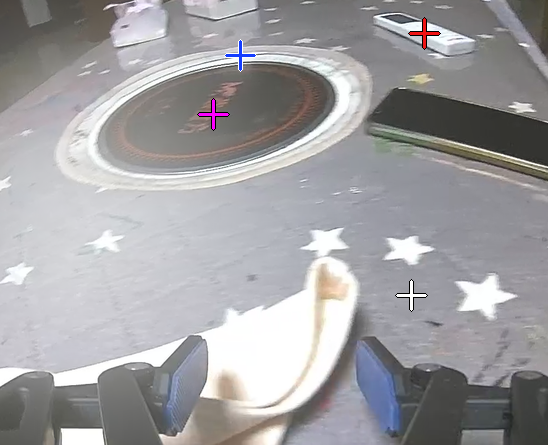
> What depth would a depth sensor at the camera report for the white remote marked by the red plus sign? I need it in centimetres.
50 centimetres.
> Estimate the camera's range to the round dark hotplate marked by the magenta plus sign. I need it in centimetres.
43 centimetres.
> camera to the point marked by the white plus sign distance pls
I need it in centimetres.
22 centimetres.
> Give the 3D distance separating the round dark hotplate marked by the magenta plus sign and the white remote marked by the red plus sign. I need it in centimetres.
28 centimetres.
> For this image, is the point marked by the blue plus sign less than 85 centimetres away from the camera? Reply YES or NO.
YES.
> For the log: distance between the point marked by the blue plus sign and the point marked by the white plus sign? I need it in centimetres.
42 centimetres.
